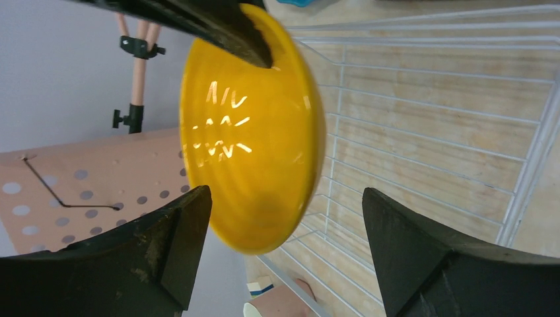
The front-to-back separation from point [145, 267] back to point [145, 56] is 39.9 cm.
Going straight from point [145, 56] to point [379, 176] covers 42.4 cm.
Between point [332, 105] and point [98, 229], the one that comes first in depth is point [332, 105].
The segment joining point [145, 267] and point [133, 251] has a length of 0.9 cm.
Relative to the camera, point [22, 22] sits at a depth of 45.7 cm.
